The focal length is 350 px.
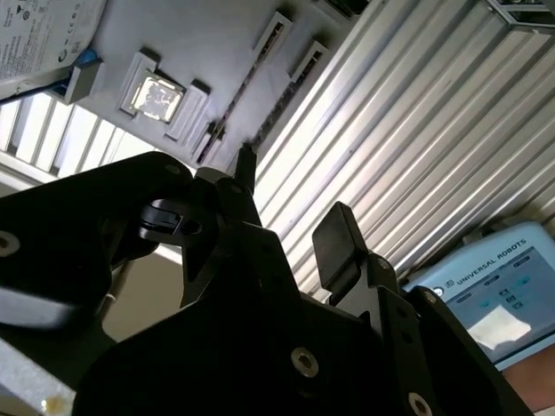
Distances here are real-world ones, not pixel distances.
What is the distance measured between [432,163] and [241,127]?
0.633 ft

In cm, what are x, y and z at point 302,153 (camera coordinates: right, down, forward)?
(2.5, -5.3, 34.4)

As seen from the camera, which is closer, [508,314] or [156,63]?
[156,63]

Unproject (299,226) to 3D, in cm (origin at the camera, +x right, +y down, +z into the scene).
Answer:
(2.4, 2.0, 38.8)

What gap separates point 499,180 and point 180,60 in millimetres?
333

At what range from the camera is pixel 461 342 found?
9.4 centimetres

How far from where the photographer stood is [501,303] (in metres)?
0.412

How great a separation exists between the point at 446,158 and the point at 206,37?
251 mm

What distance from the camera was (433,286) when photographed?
1.268 feet

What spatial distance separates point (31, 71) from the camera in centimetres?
22.0

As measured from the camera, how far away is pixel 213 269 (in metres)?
0.096

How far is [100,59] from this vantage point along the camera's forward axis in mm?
288

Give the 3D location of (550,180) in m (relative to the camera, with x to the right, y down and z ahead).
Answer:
(0.286, -0.029, 0.367)

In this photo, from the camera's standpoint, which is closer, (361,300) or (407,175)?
(361,300)

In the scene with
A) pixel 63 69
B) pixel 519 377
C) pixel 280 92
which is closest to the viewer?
pixel 63 69

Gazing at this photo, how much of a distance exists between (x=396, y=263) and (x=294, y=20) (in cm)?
28.7

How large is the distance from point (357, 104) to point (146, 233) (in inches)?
10.59

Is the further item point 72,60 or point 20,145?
point 20,145

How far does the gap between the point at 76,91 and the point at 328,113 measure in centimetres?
21.1

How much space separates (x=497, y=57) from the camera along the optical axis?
302mm

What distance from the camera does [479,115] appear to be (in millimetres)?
328

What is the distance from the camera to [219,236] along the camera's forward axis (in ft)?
0.327

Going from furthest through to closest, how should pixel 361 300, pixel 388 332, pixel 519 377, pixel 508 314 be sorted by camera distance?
pixel 519 377 > pixel 508 314 > pixel 361 300 > pixel 388 332
